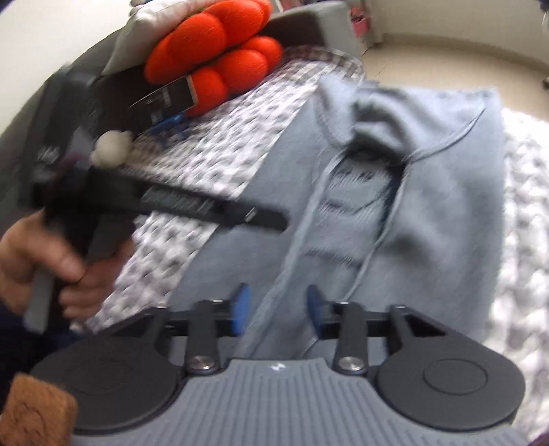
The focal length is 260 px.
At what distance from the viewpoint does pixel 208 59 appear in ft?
1.607

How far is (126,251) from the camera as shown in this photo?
0.158m

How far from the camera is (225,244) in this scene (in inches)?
9.13

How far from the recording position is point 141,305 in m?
0.243

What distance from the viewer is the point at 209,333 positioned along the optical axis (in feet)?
0.236

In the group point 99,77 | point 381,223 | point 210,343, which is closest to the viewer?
point 210,343

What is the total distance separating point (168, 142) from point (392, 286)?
543 mm

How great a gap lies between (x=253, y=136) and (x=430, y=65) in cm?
150.3

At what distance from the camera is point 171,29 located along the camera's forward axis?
435mm

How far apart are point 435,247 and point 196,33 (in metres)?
0.561

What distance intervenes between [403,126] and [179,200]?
218 mm

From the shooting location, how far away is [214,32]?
1.358 feet

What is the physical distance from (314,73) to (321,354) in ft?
1.881

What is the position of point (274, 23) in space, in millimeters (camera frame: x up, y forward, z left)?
(556, 534, 2)

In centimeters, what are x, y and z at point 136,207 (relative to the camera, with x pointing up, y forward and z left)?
(1.0, 11.3, 6.9)

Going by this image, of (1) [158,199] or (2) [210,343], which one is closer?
(2) [210,343]

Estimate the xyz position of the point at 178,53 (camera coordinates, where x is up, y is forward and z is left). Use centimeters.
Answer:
(38.2, 43.4, 21.1)

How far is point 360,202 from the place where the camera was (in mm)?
210

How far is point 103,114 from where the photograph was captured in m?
0.623

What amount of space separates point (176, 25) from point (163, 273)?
1.889 feet

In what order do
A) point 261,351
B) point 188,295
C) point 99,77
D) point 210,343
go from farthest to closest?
point 99,77 > point 188,295 > point 261,351 > point 210,343

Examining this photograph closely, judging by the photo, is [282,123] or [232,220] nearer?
[232,220]

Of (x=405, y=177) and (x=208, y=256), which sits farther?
(x=208, y=256)
